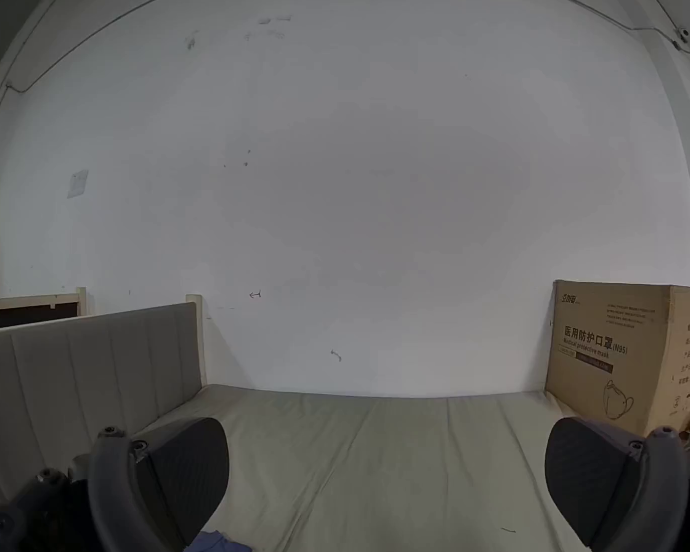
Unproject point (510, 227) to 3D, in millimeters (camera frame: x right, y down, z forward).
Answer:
(672, -208, 1023)

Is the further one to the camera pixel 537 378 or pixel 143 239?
pixel 143 239

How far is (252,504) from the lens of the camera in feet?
1.472

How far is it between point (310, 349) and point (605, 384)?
1102 millimetres

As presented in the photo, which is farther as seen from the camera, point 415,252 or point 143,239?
point 143,239

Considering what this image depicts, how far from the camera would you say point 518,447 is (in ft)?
1.956

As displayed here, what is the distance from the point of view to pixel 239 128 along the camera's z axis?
3.759 feet

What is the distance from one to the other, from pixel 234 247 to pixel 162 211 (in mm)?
463

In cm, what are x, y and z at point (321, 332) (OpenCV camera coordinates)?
(-9.3, 22.0, 110.3)

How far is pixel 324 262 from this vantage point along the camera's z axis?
3.617 ft

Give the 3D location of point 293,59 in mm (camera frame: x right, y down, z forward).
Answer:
(-287, -1040, 1123)

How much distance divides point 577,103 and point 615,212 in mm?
613

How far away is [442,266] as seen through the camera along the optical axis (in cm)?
105.5

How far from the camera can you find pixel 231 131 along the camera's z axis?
3.772ft

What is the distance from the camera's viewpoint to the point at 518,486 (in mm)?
444

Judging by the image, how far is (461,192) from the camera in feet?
3.428

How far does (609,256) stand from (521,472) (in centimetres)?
112.6

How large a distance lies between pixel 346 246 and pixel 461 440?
0.787 m

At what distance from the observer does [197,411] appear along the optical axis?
0.854 m

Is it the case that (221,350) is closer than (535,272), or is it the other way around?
(535,272)

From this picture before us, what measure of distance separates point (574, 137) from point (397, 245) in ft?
3.488
